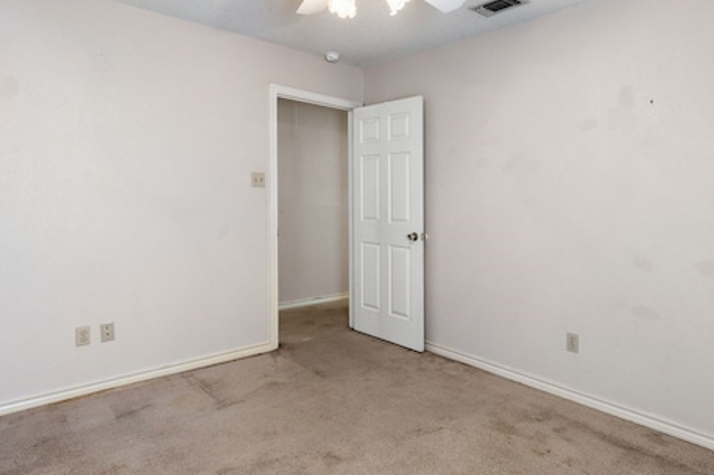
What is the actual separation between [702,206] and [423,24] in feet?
6.64

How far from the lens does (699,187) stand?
7.33 ft

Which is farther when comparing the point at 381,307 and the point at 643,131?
the point at 381,307

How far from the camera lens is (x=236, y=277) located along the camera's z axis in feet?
11.6

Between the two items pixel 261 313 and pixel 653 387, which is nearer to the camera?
pixel 653 387

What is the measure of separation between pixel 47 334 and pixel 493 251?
9.25ft

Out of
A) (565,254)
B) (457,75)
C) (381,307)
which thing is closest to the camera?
(565,254)

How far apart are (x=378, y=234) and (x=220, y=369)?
162 cm

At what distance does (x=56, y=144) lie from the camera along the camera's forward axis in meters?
2.77

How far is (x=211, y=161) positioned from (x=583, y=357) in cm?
280

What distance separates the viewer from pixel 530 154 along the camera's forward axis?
9.71 feet

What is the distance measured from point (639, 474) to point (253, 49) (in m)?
3.53

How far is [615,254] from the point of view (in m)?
2.59

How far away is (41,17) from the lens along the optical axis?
2.66 meters

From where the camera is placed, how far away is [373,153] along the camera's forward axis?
13.1ft

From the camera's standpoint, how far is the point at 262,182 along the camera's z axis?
3.60 metres

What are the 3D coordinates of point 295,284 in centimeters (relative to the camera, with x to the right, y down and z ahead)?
(-69, 52, 535)

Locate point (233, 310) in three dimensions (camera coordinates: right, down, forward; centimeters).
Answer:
(-92, 53, 355)

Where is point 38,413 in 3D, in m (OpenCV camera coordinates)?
(-1.74, 0.95, 2.72)

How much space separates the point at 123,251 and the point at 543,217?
2703 mm

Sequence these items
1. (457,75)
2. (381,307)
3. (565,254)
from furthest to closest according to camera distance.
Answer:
(381,307)
(457,75)
(565,254)

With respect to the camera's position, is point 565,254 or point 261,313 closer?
point 565,254

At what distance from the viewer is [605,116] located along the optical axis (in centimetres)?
257
